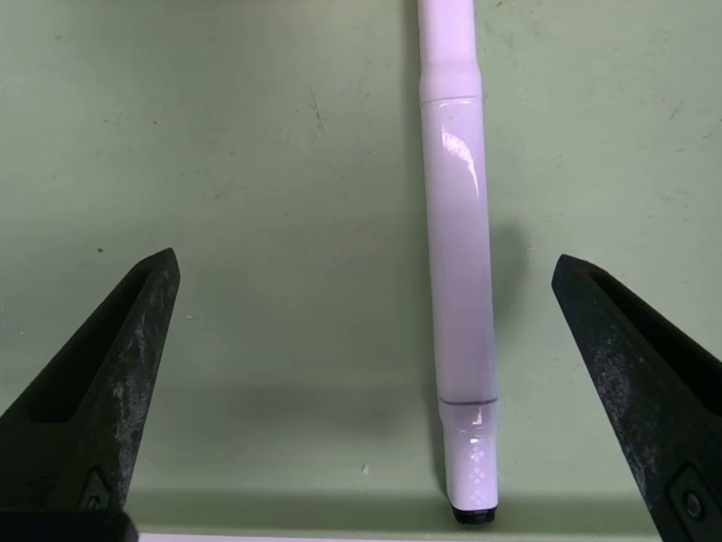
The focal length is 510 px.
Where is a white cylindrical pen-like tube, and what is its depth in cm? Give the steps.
Pixel: (449, 67)
Edge pixels: (429, 261), (489, 258)
Size in the image = sqrt((489 - 429)**2 + (261 - 258)**2) = 60 px
Real size ~ 1.6 cm
Depth = focal length * real size / size in the image = 510 * 1.6 / 60 = 13.6 cm
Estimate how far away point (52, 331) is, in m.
0.16
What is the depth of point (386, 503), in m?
0.16
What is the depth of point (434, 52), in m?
0.13
